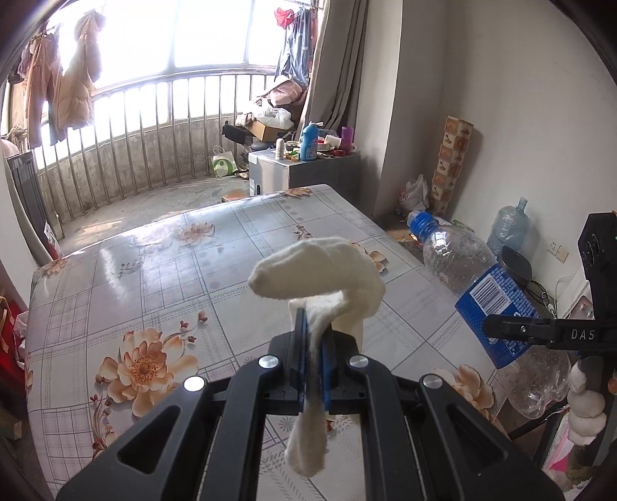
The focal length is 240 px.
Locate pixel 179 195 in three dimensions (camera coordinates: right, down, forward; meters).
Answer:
(-1.054, -0.520, 1.667)

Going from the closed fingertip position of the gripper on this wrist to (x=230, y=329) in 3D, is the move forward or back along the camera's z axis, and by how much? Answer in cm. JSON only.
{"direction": "forward", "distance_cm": 11.8}

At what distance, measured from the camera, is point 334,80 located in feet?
3.834

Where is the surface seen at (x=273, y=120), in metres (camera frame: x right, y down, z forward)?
(-0.239, -0.918, 1.353)

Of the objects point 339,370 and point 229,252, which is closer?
point 339,370

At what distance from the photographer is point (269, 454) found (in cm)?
14.7

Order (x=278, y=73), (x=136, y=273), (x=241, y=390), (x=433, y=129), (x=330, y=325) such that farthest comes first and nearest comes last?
(x=278, y=73) > (x=433, y=129) > (x=136, y=273) > (x=330, y=325) > (x=241, y=390)

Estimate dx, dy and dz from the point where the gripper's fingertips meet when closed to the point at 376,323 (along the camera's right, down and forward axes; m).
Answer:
(0.080, 0.043, 0.140)

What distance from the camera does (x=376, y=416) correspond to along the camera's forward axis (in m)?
0.053

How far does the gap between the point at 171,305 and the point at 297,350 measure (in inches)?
9.73

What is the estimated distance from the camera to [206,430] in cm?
5.4

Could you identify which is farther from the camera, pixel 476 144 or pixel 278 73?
pixel 278 73

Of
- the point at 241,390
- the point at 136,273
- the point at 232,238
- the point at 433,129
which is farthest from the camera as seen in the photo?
the point at 433,129

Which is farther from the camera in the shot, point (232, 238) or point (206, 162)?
point (206, 162)

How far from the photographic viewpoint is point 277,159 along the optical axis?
106.7 centimetres

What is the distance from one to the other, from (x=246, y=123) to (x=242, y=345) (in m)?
1.734

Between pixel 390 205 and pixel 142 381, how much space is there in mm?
1642

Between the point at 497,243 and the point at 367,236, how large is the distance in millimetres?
1309

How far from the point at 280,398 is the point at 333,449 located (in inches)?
5.92

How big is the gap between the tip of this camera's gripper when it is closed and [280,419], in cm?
12.0

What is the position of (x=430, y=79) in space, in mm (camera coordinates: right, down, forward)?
(805, -1202, 1083)

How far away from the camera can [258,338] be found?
0.800ft

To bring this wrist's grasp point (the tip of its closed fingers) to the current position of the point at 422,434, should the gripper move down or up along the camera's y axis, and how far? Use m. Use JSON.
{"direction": "down", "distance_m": 0.019}

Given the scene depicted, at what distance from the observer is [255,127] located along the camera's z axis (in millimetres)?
1484

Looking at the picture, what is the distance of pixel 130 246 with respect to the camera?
1.133 ft

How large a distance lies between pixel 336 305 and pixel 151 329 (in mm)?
243

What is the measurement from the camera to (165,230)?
0.390 m
